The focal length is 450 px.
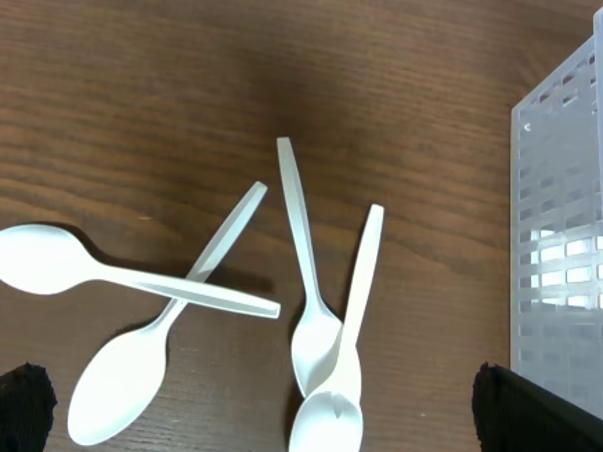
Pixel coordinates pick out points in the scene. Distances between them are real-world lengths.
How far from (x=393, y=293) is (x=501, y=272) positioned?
71 millimetres

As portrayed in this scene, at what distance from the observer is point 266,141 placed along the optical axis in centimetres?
27.7

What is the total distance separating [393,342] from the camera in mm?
265

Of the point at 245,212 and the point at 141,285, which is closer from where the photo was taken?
the point at 141,285

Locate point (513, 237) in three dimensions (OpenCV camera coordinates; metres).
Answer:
(0.131, 0.007, 0.291)

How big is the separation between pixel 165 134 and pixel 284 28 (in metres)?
0.107

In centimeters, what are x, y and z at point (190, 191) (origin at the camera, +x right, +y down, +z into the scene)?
(-6.6, -2.0, 26.1)

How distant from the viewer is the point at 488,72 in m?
0.317

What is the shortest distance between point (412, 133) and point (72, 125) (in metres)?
0.211

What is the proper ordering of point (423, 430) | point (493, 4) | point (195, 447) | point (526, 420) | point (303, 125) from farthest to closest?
point (493, 4)
point (303, 125)
point (423, 430)
point (195, 447)
point (526, 420)

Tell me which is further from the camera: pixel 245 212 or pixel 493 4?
pixel 493 4

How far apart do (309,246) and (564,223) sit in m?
0.132

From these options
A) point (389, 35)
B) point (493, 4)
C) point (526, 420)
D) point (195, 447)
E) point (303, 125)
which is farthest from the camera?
point (493, 4)

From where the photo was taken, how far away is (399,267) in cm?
27.5

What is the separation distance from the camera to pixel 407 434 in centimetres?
25.5

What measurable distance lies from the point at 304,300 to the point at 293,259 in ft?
0.081

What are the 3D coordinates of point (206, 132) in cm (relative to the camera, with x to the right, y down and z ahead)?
(-5.8, -5.7, 27.1)

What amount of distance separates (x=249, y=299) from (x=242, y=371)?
4.1 centimetres

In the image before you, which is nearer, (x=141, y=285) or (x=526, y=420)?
(x=526, y=420)

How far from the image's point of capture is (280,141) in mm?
277

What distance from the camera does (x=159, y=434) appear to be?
9.08 inches

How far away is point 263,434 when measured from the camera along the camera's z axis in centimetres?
24.1

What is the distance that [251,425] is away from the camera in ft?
0.789
